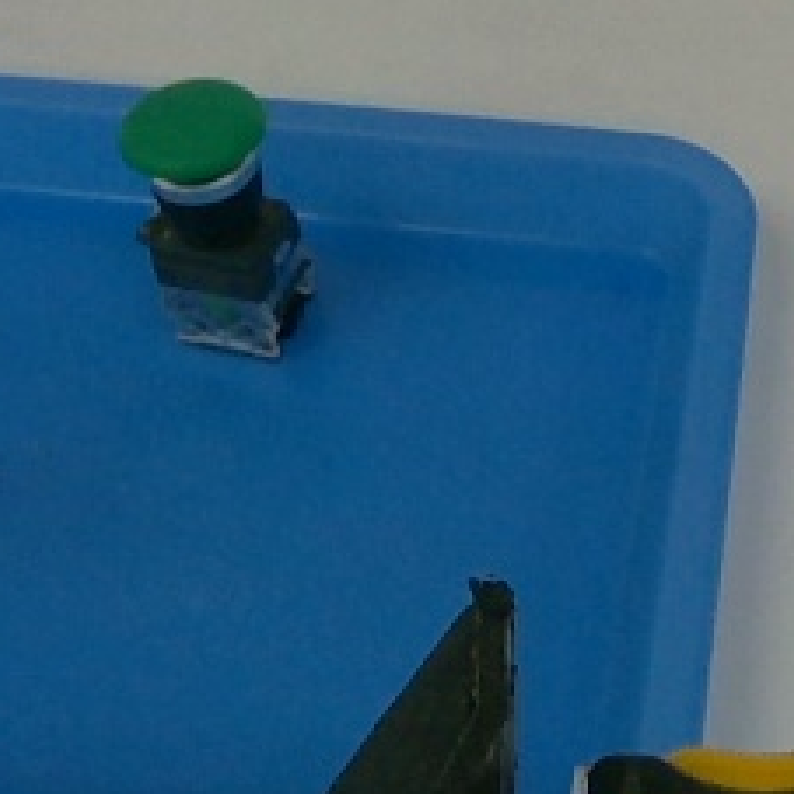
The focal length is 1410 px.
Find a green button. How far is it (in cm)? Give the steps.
Location: (194, 127)
Opposite edges: (120, 132), (264, 132)
Apparent span = 264 - 120 = 144 px
Actual span: about 3.8 cm
Distance from the camera = focal length * actual span / apparent span = 1410 * 3.8 / 144 = 37.2 cm
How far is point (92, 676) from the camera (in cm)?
34.3
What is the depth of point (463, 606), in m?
0.354
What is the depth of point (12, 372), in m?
0.410
